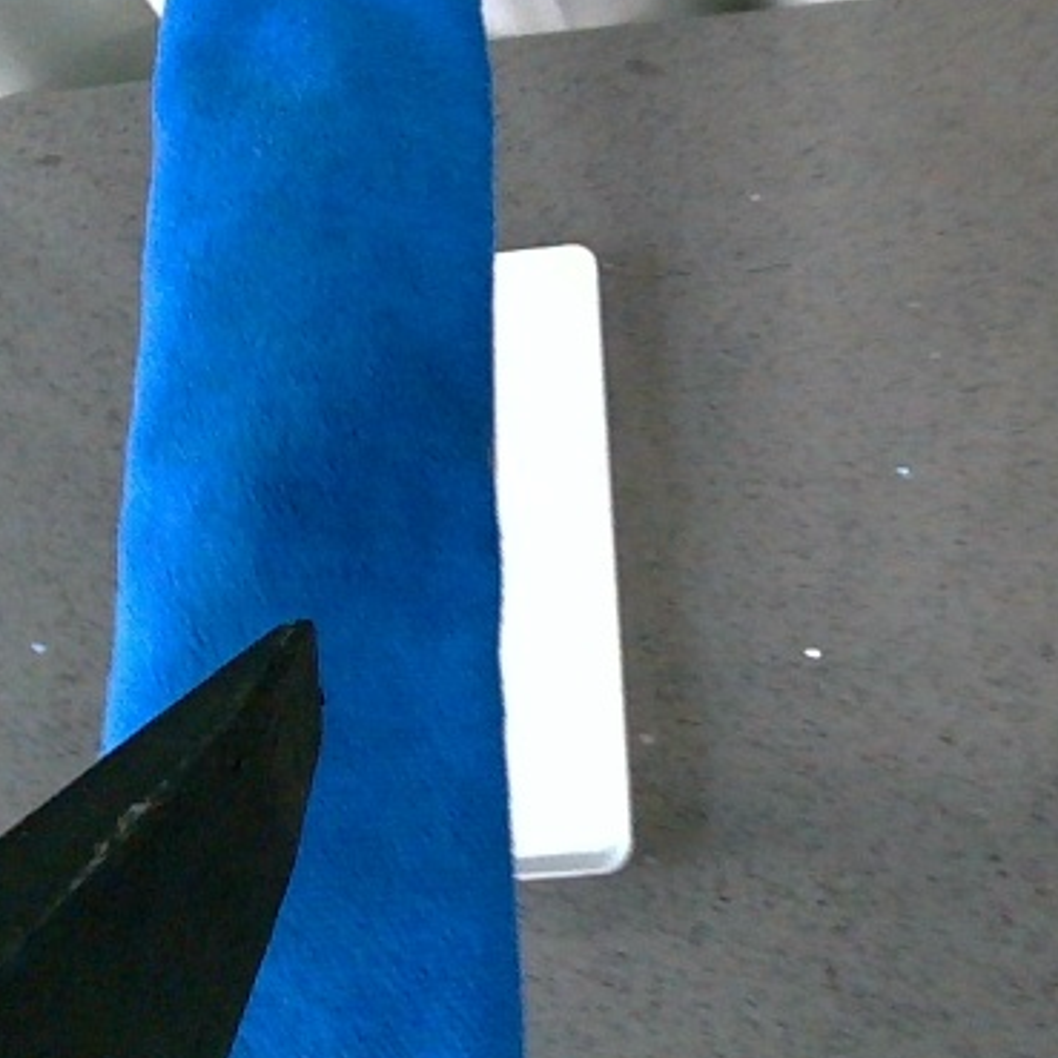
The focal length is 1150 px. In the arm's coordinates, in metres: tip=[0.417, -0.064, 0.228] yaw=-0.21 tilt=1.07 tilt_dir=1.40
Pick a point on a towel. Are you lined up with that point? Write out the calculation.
Towel: pixel (308, 442)
Spot straight below the gripper: (744, 1001)
Gap right in the image ≈ -0.108 m
Gap up in the image ≈ 0.111 m
Image right, in the arm's axes = (cos(yaw), sin(yaw)) = (cos(-0.21), sin(-0.21)) = (0.978, -0.208)
Image up, in the arm's axes = (-sin(yaw), cos(yaw)) = (0.208, 0.978)
Move = gap right * image right + gap up * image up = -0.108 * (0.978, -0.208) + 0.111 * (0.208, 0.978) = (-0.083, 0.131) m
New position = tip + move = (0.417, -0.064) + (-0.083, 0.131) = (0.334, 0.067) m
Length of the move = sqrt((-0.083)^2 + 0.131^2) = 0.155 m
Lined up (within 0.02 m)? 0.155 >= 0.02, so no
